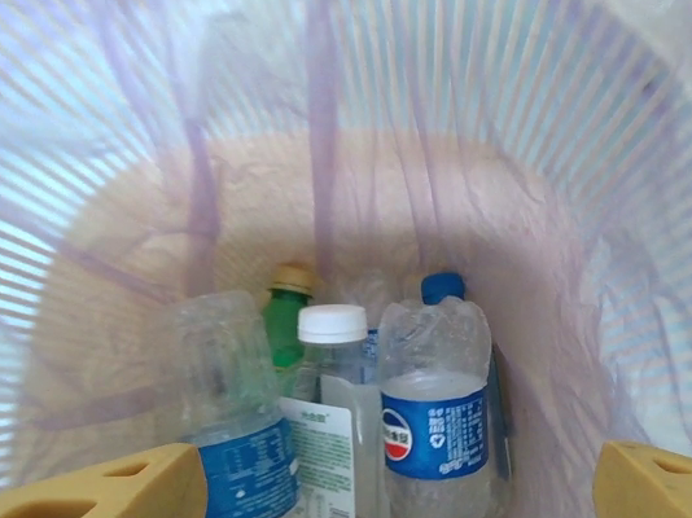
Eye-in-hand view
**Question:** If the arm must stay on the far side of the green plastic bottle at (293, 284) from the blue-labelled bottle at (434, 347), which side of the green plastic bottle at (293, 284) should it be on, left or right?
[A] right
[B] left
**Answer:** B

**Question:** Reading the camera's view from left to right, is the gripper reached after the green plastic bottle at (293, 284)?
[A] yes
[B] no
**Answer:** A

